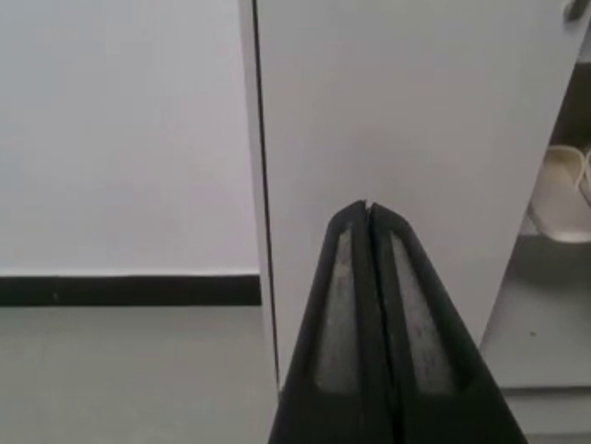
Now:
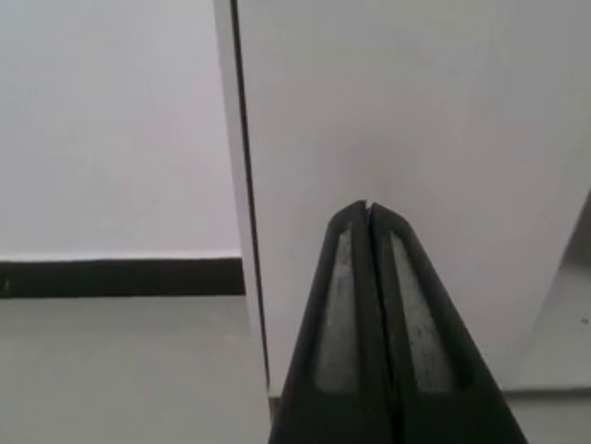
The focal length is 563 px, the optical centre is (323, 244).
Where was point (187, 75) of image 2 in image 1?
[215, 133]
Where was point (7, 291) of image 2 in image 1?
[57, 300]
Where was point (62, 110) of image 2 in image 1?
[114, 158]
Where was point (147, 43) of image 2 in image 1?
[185, 109]
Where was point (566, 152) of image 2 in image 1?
[496, 219]
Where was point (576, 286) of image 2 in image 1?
[528, 303]
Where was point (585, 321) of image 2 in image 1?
[532, 333]
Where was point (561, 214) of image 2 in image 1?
[496, 259]
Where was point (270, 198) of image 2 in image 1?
[287, 249]
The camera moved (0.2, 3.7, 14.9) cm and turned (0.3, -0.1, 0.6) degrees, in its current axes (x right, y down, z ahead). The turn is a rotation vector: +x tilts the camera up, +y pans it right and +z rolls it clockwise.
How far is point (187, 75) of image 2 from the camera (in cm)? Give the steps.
Same point in image 1: (215, 133)
Lens distortion: small
Without the rotation = (215, 133) rotated by (-0.3, 0.1, -0.6) degrees = (215, 137)
Parallax in y = 137 - 75 = 62 px
Pixels from centre = 137 - 244 = -107 px
Depth = (focal length * move down - pixels from centre * move ahead) / parallax = (563 * 3.7 - (-107) * 14.9) / 62 = (2083.1 - (-1594.3)) / 62 = 3677.4 / 62 = 59.3 cm
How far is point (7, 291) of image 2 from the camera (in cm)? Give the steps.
Same point in image 1: (57, 300)
Lens distortion: small
Without the rotation = (57, 300) rotated by (-0.3, 0.1, -0.6) degrees = (59, 306)
Parallax in x = 59 - 7 = 52 px
Pixels from centre = 59 - 323 = -264 px
Depth = (focal length * move right - pixels from centre * move ahead) / parallax = (563 * 0.2 - (-264) * 14.9) / 52 = (112.6 - (-3933.6)) / 52 = 4046.2 / 52 = 77.8 cm
